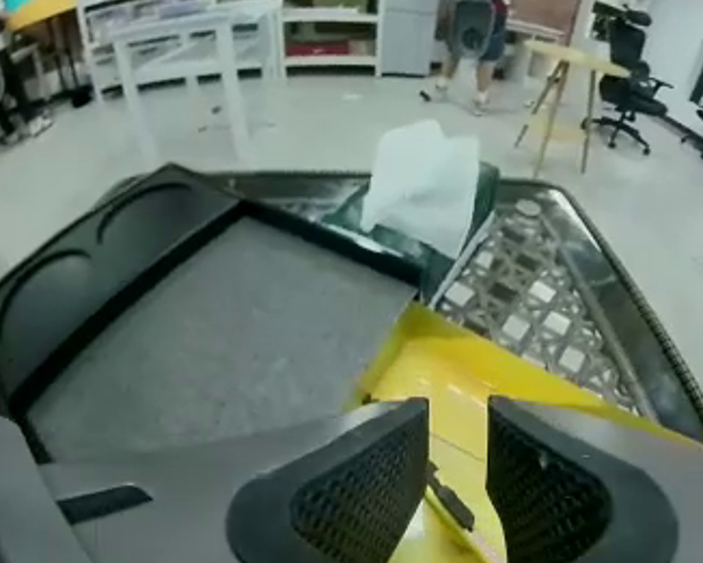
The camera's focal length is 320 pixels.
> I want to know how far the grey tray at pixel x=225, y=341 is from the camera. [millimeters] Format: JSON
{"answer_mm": 172}
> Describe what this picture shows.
A gripper with two dark textured fingers points toward a yellow container beside a grey-bottomed black tray, a patterned panel and a white tissue-like item, with a room of shelves, tables and a person in the background.
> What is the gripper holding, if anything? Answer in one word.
Nothing
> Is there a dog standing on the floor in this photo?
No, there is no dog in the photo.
